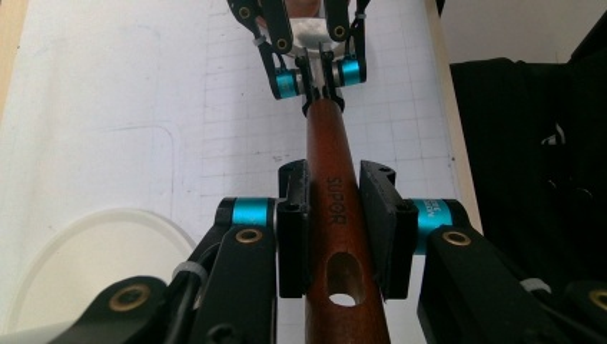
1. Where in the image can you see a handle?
column 329, row 151
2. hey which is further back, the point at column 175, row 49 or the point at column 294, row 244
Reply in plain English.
Of the two, the point at column 175, row 49 and the point at column 294, row 244, the farther is the point at column 175, row 49.
